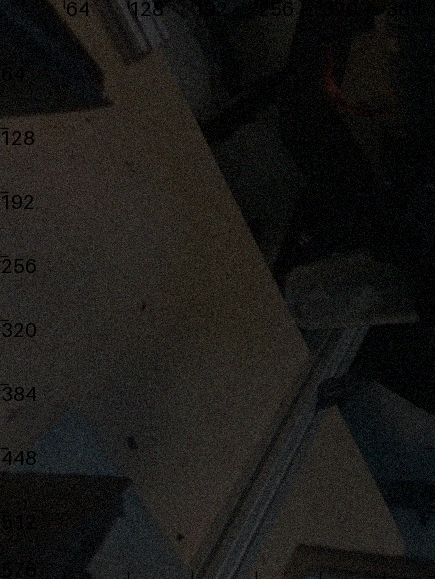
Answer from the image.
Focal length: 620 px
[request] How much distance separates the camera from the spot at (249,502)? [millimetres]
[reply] Around 485 millimetres
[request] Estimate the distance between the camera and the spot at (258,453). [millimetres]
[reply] Around 528 millimetres
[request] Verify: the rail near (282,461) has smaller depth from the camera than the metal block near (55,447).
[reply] No
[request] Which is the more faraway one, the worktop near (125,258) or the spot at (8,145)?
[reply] The worktop near (125,258)
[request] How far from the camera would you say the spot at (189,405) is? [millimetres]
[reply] Around 481 millimetres
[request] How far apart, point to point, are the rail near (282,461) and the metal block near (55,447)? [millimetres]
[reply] Around 246 millimetres
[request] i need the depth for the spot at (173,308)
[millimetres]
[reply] Around 483 millimetres
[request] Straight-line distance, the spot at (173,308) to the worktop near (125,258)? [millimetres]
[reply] Around 59 millimetres
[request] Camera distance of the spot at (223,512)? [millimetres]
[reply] Around 487 millimetres
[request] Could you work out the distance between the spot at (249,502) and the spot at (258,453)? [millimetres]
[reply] Around 52 millimetres
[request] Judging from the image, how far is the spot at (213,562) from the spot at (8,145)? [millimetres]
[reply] Around 322 millimetres
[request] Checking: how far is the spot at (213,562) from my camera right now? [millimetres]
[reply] Around 450 millimetres
